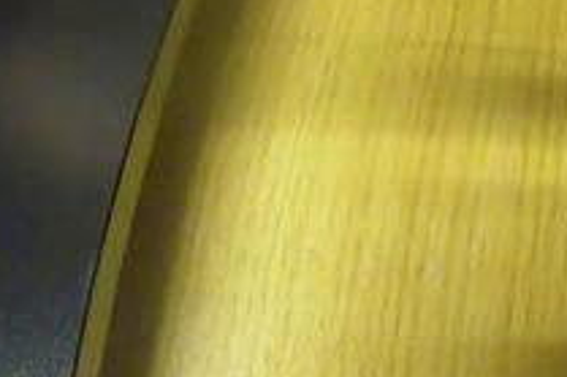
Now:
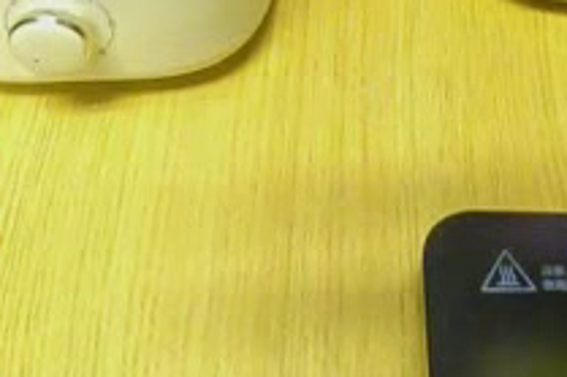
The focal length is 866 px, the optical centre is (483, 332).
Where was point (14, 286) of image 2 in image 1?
hidden
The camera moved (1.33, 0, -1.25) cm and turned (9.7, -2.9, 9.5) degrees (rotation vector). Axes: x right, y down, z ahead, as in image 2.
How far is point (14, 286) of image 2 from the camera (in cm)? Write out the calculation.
Same point in image 1: hidden, so can't triangulate
Estimated depth ≈ 22.6 cm
